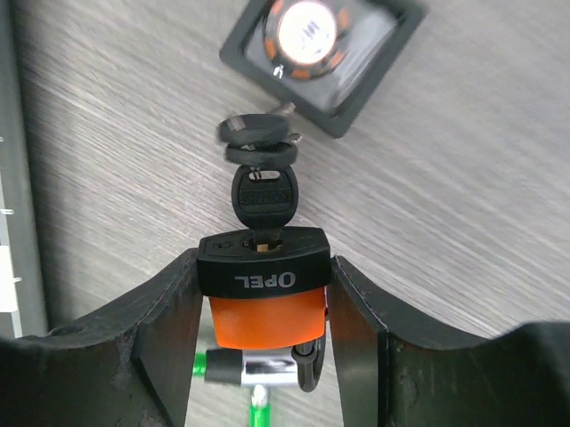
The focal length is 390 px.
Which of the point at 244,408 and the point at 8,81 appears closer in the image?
the point at 8,81

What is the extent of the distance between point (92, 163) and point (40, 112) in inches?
1.38

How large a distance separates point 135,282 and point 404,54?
18.9 cm

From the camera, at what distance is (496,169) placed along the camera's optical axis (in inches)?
8.34

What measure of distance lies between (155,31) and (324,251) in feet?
0.455

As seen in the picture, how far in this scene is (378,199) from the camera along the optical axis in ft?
0.696

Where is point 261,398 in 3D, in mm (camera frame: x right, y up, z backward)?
(-14, -106, -218)

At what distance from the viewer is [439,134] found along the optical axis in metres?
0.206

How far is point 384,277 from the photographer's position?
223 mm

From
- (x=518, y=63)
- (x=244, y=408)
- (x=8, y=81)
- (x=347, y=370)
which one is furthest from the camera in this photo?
(x=244, y=408)

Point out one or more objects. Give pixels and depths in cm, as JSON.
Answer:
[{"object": "key", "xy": [262, 197], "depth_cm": 12.8}, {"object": "black square box", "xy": [358, 67], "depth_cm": 18.6}]

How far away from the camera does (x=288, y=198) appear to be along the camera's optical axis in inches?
5.12

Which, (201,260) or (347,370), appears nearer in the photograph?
(347,370)

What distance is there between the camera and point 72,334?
66 millimetres

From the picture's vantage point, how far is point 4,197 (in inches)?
7.11

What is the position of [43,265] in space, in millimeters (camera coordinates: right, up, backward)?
(-135, -29, -210)

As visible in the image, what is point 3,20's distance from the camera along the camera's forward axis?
164 mm

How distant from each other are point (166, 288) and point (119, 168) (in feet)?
0.405
